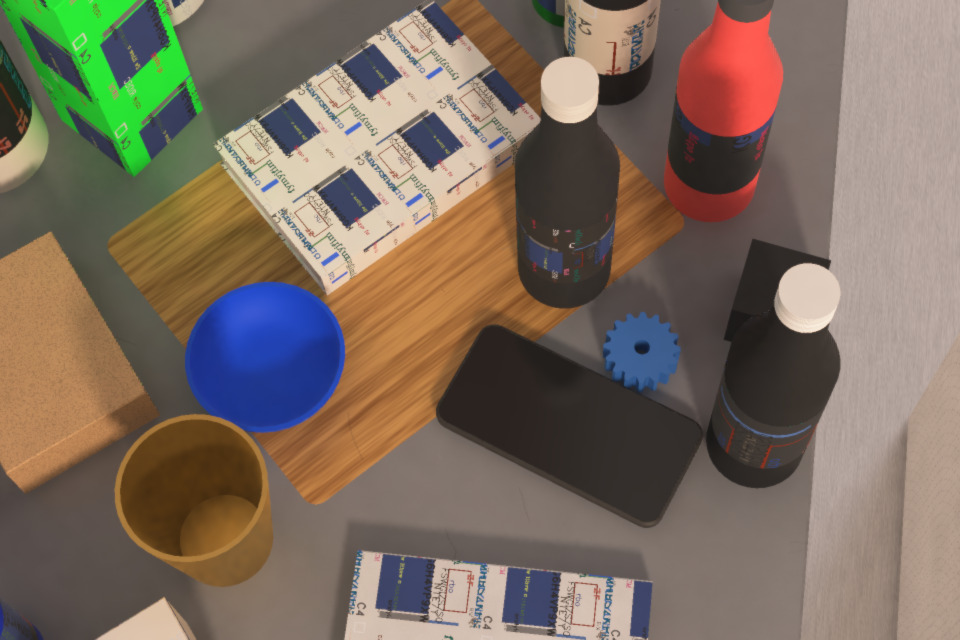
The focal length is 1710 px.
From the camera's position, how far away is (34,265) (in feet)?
3.50

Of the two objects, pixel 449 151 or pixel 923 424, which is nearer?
pixel 449 151

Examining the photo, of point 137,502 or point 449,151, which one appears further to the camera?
point 449,151

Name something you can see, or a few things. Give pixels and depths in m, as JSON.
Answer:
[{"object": "gear", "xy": [644, 340], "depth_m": 1.061}, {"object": "phone", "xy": [570, 425], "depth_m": 1.049}]

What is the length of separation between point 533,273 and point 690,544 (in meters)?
0.19

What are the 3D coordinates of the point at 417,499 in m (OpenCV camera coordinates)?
(-0.038, 0.109, 1.043)

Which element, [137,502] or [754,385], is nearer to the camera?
[754,385]

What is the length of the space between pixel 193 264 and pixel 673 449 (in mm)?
331

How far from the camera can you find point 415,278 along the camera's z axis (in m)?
1.10

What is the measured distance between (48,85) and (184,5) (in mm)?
116

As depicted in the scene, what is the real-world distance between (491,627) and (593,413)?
14.7 cm

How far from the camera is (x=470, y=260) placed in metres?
1.10

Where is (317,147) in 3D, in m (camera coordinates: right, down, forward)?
(-0.105, -0.112, 1.107)

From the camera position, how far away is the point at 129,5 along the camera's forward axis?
1.00m

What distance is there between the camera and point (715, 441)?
1017mm

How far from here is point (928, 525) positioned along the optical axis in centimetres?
182.0

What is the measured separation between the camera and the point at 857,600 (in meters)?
1.94

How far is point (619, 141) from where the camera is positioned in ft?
3.72
